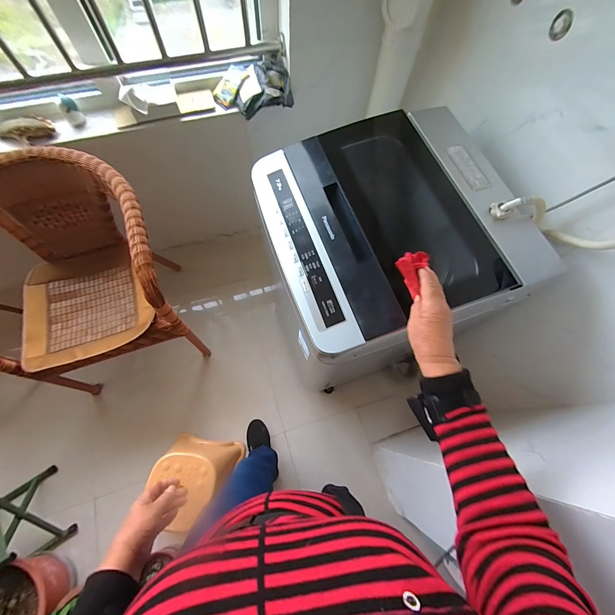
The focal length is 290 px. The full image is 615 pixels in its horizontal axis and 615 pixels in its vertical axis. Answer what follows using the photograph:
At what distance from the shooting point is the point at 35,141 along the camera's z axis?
3.171ft

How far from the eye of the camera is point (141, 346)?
107.6 cm

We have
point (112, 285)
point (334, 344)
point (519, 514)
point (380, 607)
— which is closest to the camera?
point (380, 607)

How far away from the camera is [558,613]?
0.739 feet

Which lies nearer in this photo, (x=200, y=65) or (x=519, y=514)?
(x=519, y=514)

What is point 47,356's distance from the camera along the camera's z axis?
0.998 meters

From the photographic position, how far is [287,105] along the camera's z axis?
1041 mm

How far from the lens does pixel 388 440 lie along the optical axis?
130.7 centimetres

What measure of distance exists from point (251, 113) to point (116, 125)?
0.470 meters

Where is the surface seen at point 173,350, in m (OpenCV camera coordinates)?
(-0.657, 0.208, 1.426)

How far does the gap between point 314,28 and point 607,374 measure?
1.236 meters

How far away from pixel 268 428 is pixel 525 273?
1.127 meters

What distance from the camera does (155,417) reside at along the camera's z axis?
4.401ft

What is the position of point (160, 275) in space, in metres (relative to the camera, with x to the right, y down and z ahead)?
(-0.820, -0.177, 1.629)

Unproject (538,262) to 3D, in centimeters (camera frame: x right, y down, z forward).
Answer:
(53.4, -10.4, 67.4)

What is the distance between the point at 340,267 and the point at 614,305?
24.01 inches

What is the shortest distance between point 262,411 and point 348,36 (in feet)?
4.704

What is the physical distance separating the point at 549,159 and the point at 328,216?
62.8cm

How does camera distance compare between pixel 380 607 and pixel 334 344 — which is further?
pixel 334 344

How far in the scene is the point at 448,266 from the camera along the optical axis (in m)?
0.772

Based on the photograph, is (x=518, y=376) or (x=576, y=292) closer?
(x=576, y=292)

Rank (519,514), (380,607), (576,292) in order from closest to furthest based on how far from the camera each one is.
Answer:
1. (380,607)
2. (519,514)
3. (576,292)

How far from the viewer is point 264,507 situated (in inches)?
15.10
